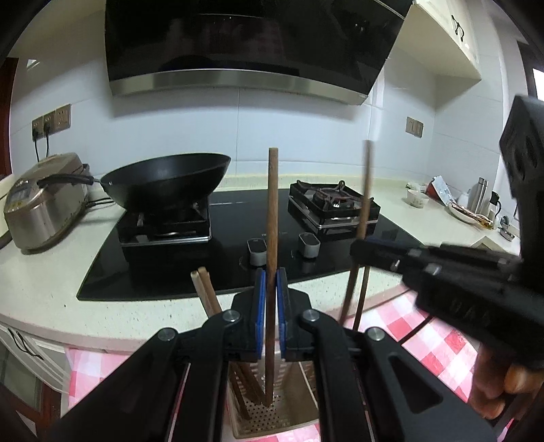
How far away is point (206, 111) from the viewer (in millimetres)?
623

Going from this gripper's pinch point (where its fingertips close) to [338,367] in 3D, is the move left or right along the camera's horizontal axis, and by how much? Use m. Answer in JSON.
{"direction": "right", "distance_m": 0.022}

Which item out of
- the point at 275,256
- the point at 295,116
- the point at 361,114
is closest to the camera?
the point at 275,256

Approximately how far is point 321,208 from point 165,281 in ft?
1.252

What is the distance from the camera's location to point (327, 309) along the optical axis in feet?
0.956

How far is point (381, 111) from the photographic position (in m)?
0.809

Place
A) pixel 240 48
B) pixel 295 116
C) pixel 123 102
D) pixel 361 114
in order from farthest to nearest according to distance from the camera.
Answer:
1. pixel 361 114
2. pixel 295 116
3. pixel 123 102
4. pixel 240 48

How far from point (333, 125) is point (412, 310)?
738 millimetres

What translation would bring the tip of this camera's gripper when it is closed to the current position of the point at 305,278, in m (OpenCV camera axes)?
(0.059, 0.060, 0.220)

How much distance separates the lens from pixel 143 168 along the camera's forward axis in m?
0.476

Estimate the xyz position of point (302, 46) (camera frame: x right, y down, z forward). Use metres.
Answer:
(0.094, -0.531, 0.456)

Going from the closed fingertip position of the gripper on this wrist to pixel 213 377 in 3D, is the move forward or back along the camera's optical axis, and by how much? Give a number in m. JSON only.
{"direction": "back", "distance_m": 0.081}

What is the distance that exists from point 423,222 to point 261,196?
59.6 cm

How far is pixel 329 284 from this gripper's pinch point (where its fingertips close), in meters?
0.245

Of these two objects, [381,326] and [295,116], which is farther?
[295,116]

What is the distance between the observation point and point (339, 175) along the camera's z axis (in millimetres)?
901

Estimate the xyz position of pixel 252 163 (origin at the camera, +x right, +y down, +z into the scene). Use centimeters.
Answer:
(-7.0, -22.8, 76.6)

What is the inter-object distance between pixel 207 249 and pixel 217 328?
1.138 feet

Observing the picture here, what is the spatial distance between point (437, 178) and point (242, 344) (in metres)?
1.282

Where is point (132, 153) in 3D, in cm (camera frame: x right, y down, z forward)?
(-49.2, -25.1, 60.0)

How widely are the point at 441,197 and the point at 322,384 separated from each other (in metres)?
1.216

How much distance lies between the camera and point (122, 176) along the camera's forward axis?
0.425 m

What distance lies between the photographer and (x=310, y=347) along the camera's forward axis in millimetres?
68

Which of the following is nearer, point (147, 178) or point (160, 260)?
point (160, 260)

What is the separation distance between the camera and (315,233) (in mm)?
490

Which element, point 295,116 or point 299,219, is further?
point 295,116

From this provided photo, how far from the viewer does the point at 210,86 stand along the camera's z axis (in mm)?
579
